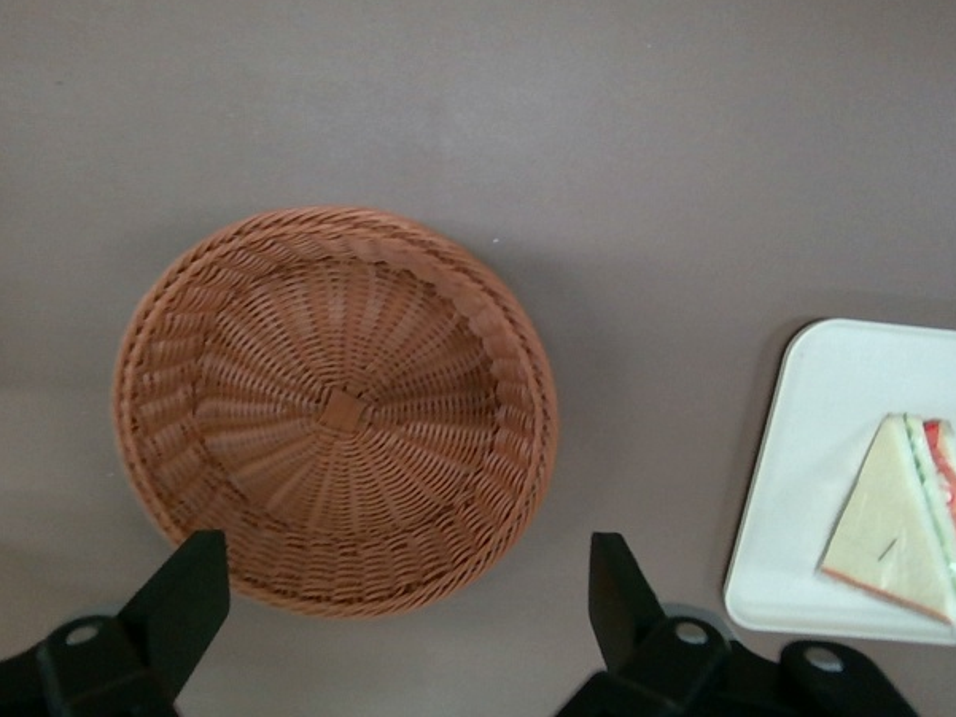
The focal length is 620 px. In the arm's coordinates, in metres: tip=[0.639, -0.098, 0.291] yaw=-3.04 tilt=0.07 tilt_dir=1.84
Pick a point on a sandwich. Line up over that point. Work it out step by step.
Sandwich: pixel (897, 534)
Spot straight below the gripper: (434, 327)
Offset right in the picture ≈ 0.329 m
Offset up in the picture ≈ -0.149 m
Picture right, in the arm's axes = (cos(yaw), sin(yaw)) = (cos(-3.04), sin(-3.04)) = (-0.995, -0.101)
Picture up, in the arm's axes = (-sin(yaw), cos(yaw)) = (0.101, -0.995)
Move = offset right * picture right + offset up * picture up = 0.329 * (-0.995, -0.101) + (-0.149) * (0.101, -0.995) = (-0.342, 0.115) m
New position = tip + move = (0.639, -0.098) + (-0.342, 0.115) = (0.297, 0.017) m
Distance to move = sqrt((-0.342)^2 + 0.115^2) = 0.361 m
Lined up before moving (within 0.02 m)? 0.361 >= 0.02, so no
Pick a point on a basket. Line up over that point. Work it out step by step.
Basket: pixel (333, 399)
Spot straight below the gripper: (434, 327)
Offset right in the picture ≈ -0.074 m
Offset up in the picture ≈ -0.053 m
Picture right, in the arm's axes = (cos(yaw), sin(yaw)) = (cos(-3.04), sin(-3.04)) = (-0.995, -0.101)
Picture up, in the arm's axes = (-sin(yaw), cos(yaw)) = (0.101, -0.995)
Move = offset right * picture right + offset up * picture up = -0.074 * (-0.995, -0.101) + (-0.053) * (0.101, -0.995) = (0.068, 0.060) m
New position = tip + move = (0.639, -0.098) + (0.068, 0.060) = (0.707, -0.038) m
Distance to move = sqrt(0.068^2 + 0.060^2) = 0.091 m
Lined up before moving (within 0.02 m)? 0.091 >= 0.02, so no
